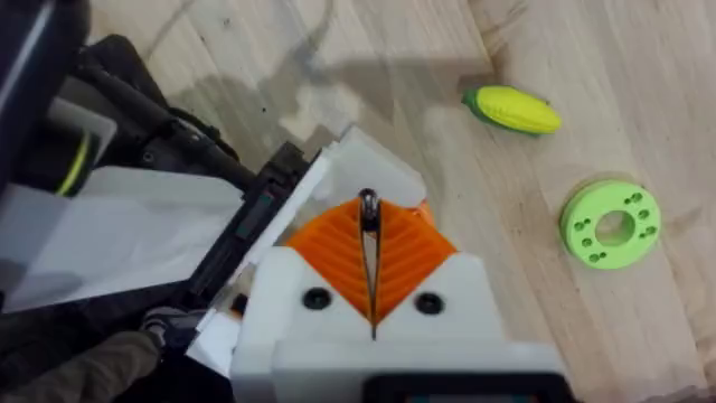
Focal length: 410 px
How far back from the lens is the corn at column 512, row 109? That's 0.357 m.
Does the camera see point column 69, row 260 from a shorter distance than point column 671, row 186? Answer yes or no. Yes
Which is closest to the camera between point column 558, row 125 and point column 60, row 156? It's point column 60, row 156.
does point column 139, row 66 sit further than 0.21 m away from the lens
Answer yes or no. Yes
Estimate depth: point column 690, row 340. Its depth is about 0.447 m.
Report the depth value at point column 514, row 271. 0.429 m or so.
